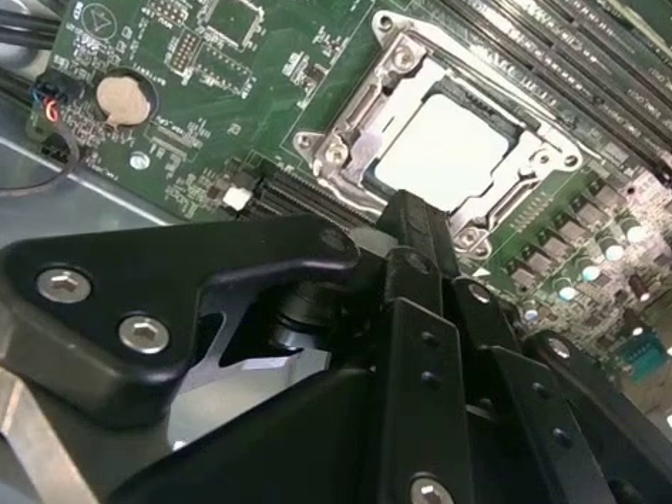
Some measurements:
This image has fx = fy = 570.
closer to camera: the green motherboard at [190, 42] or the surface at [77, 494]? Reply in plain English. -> Of the green motherboard at [190, 42] and the surface at [77, 494], the one in front from the camera's view is the surface at [77, 494].
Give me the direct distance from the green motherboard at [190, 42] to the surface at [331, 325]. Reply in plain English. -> Measured in 3D, the distance from the green motherboard at [190, 42] to the surface at [331, 325] is 0.147 m.
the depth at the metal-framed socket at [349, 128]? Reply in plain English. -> In camera coordinates, the metal-framed socket at [349, 128] has a depth of 0.221 m.
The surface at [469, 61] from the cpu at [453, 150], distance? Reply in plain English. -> The estimated distance from the cpu at [453, 150] to the surface at [469, 61] is 0.034 m.
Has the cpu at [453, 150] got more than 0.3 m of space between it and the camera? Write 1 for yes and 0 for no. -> 0
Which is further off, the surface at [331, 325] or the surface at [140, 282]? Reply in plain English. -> Of the surface at [331, 325] and the surface at [140, 282], the more remote from the camera is the surface at [331, 325].
